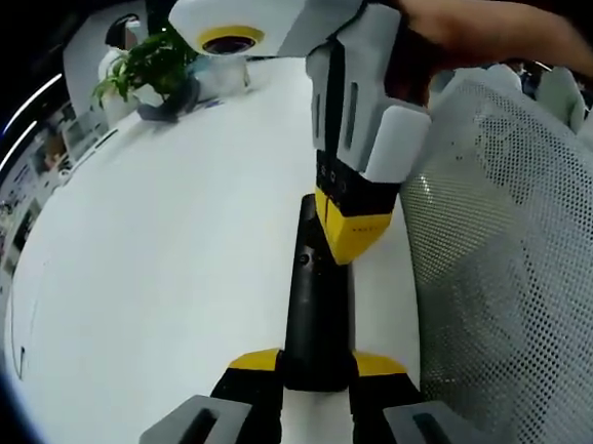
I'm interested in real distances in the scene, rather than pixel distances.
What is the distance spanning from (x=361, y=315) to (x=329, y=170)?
9.4 cm

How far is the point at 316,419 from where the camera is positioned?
87 mm

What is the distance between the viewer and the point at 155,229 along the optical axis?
0.20m

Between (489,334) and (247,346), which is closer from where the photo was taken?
(489,334)

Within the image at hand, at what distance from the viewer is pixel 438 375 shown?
0.299 feet

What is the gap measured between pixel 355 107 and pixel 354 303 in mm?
119

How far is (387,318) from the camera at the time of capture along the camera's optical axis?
0.12 m

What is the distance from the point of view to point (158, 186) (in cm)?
25.4

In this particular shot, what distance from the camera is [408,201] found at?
0.19 meters

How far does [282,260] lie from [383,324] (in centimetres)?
8.7

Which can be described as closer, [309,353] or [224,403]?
[224,403]

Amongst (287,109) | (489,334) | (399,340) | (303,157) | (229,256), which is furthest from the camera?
(287,109)

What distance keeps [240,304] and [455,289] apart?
0.15m

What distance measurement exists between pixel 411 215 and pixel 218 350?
0.642 ft

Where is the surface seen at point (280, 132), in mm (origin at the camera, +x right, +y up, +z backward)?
(-26, 133, -304)

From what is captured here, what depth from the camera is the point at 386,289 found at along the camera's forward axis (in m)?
0.14

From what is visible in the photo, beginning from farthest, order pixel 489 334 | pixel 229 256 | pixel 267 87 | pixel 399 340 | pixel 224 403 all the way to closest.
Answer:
1. pixel 267 87
2. pixel 229 256
3. pixel 399 340
4. pixel 489 334
5. pixel 224 403

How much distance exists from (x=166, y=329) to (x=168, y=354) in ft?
0.07

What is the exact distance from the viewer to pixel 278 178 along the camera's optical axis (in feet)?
0.75

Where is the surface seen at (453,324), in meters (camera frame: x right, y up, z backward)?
(0.100, -0.064, -0.100)

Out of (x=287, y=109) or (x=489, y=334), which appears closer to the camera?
(x=489, y=334)

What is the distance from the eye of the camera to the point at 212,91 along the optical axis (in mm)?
484

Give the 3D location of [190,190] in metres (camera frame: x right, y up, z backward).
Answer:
(-0.127, 0.040, -0.236)
